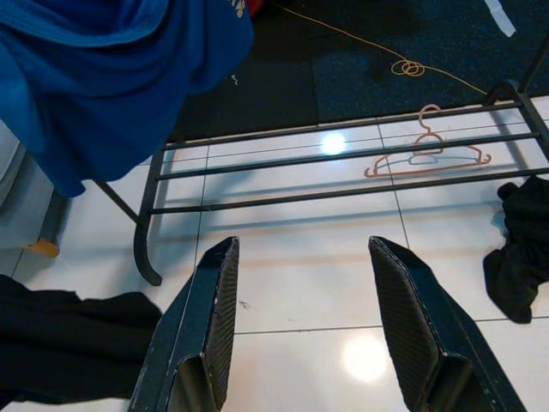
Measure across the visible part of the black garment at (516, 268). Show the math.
True size ≈ 31.2 cm
Opposite edges: (516, 186), (516, 322)
Size in pixels = 322 - 186 = 136 px
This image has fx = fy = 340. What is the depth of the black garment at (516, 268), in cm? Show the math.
Depth = focal length * true size / size in pixels = 340 * 31.2 / 136 = 78.0 cm
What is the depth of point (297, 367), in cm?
77.6
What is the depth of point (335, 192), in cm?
83.6
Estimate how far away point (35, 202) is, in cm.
85.4
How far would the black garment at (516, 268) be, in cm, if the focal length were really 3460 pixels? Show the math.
Depth = focal length * true size / size in pixels = 3460 * 31.2 / 136 = 793.8 cm
